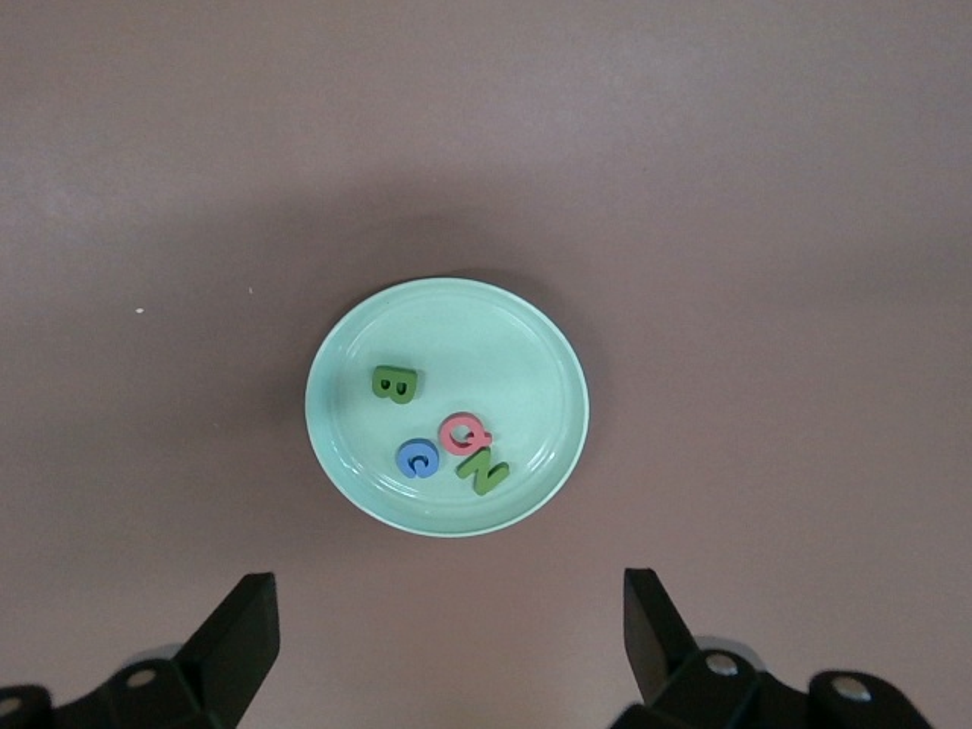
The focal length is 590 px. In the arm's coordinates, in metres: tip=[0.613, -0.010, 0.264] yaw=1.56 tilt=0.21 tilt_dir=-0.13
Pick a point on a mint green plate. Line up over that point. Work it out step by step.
Mint green plate: at (488, 356)
Going straight down, the gripper lands at: (478, 331)
Offset right in the image ≈ 0.006 m
Offset up in the image ≈ -0.019 m
Image right, in the arm's axes = (cos(yaw), sin(yaw)) = (cos(1.56), sin(1.56)) = (0.011, 1.000)
Image up, in the arm's axes = (-sin(yaw), cos(yaw)) = (-1.000, 0.011)
Move = offset right × image right + offset up × image up = 0.006 × (0.011, 1.000) + (-0.019) × (-1.000, 0.011) = (0.019, 0.006) m
New position = tip + move = (0.613, -0.010) + (0.019, 0.006) = (0.632, -0.004) m
Distance to move = √(0.019² + 0.006²) = 0.01992 m
Lined up before moving (within 0.02 m)? 0.01992 < 0.02, so yes
